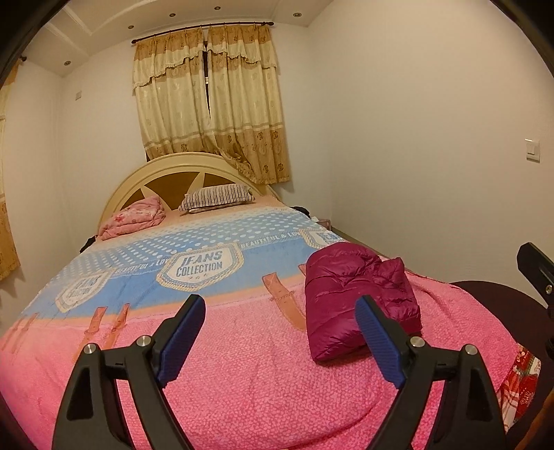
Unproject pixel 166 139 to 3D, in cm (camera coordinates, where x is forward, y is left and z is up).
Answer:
(167.4, 107.9, 94.7)

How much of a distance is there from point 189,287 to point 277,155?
1.72 meters

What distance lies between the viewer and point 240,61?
1566 mm

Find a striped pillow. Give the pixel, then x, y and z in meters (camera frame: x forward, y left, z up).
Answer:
(218, 197), at (1.681, 0.498, 0.337)

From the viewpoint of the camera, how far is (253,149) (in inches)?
73.56

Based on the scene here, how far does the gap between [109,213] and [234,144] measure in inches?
57.68

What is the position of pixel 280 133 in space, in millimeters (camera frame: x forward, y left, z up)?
(1940, -11, 1050)

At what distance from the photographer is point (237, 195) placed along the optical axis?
1.69 metres

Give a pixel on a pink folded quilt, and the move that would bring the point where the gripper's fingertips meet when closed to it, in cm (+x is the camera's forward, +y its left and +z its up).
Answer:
(134, 218), offset (127.2, 114.0, 19.8)

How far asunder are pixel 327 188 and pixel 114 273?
2.13m

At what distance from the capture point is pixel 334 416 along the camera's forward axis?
0.725 ft

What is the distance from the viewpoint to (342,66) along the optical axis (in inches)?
55.95

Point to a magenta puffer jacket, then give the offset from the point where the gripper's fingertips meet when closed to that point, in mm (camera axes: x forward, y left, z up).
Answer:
(334, 300), offset (246, -103, -79)

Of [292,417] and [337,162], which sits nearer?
[292,417]

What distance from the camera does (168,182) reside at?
1784mm

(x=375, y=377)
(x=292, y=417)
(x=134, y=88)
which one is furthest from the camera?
(x=134, y=88)

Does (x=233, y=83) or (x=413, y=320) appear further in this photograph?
(x=233, y=83)

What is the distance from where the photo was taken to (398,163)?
4.098 feet

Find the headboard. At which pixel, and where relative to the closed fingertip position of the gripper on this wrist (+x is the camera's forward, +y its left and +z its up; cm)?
(172, 173), offset (164.2, 100.4, 65.1)

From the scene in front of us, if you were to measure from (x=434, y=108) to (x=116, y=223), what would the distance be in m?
2.36

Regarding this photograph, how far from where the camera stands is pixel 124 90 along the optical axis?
1.36 meters
